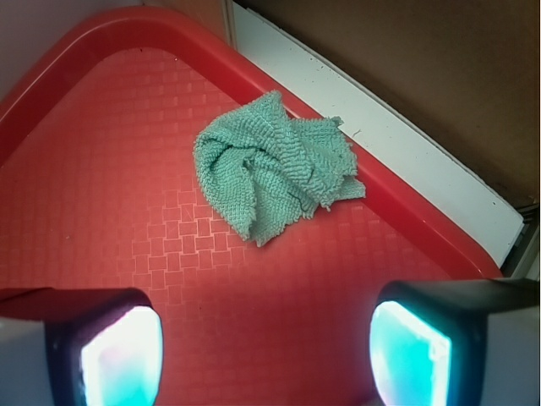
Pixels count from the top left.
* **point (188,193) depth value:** 15.1 cm
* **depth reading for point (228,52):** 15.2 cm
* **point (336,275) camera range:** 14.5 cm
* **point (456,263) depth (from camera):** 13.9 cm
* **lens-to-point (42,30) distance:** 14.3 cm
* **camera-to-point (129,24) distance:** 15.8 cm
